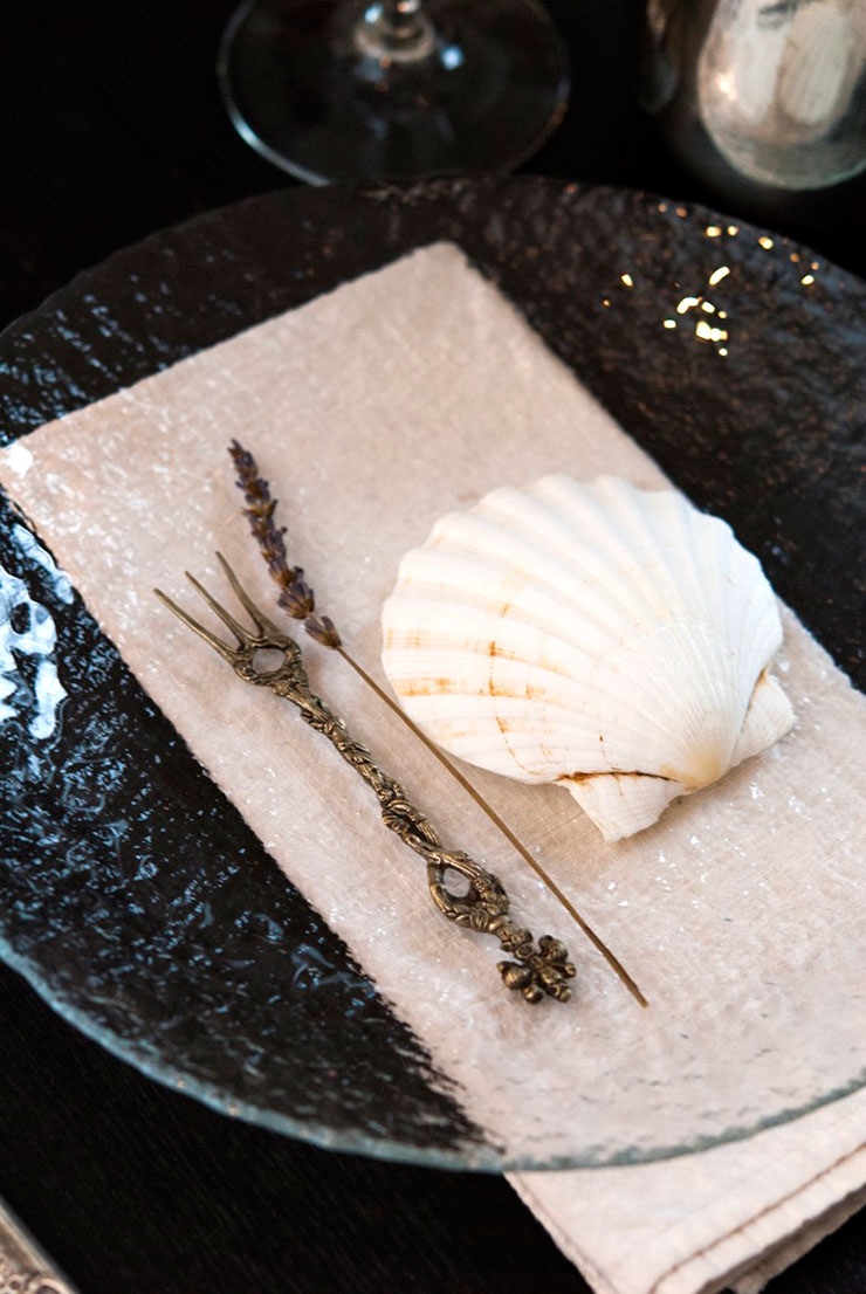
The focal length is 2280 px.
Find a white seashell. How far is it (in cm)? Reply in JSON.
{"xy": [588, 644], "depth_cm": 51.0}
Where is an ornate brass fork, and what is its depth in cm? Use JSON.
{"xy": [391, 797], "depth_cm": 50.3}
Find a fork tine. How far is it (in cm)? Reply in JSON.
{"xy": [198, 627], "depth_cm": 52.1}
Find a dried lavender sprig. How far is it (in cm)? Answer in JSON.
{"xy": [330, 638], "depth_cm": 52.3}
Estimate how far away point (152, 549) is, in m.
0.53
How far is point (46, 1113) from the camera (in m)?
0.50
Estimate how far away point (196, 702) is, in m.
0.52
